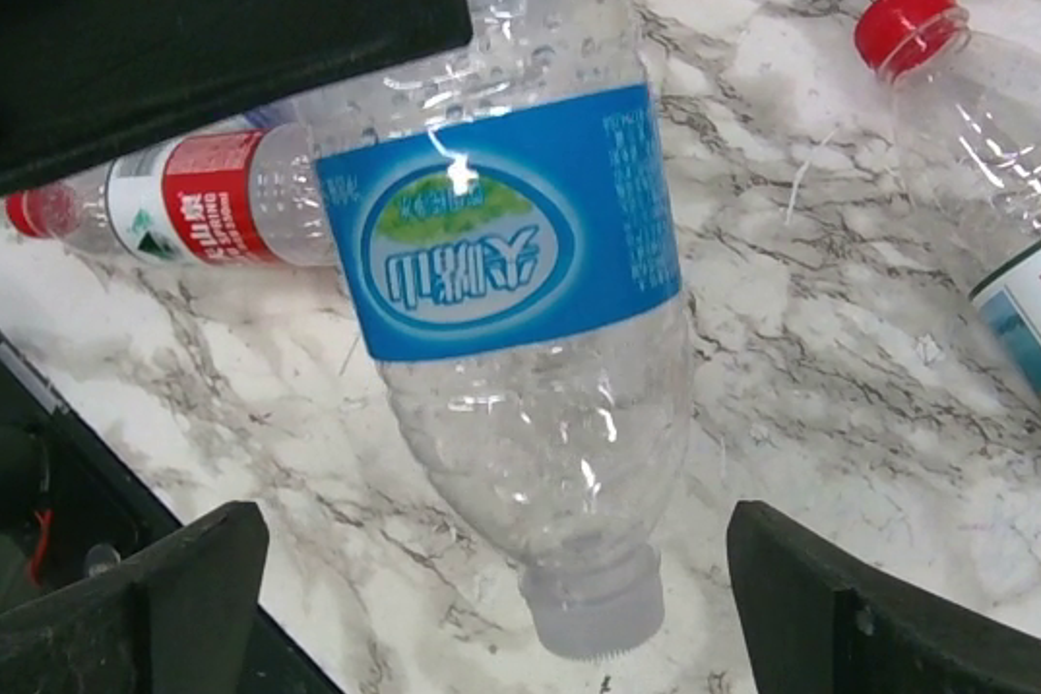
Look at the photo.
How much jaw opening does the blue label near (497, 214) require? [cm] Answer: around 3.7cm
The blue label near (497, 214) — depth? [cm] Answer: around 13.7cm
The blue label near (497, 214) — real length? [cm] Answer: around 5.8cm
